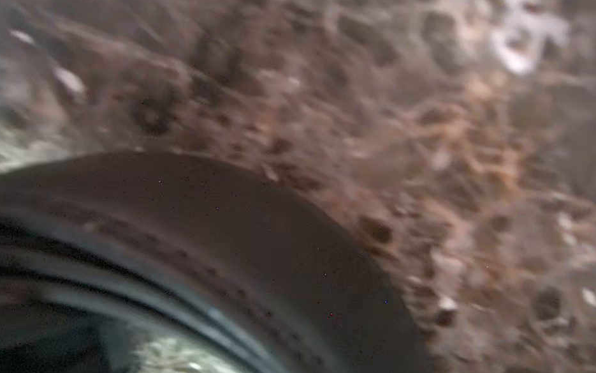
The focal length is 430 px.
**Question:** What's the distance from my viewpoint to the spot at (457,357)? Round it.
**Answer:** 3 in

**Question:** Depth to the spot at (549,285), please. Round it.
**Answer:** 3 in

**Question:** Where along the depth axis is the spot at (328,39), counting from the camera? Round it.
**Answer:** 3 in

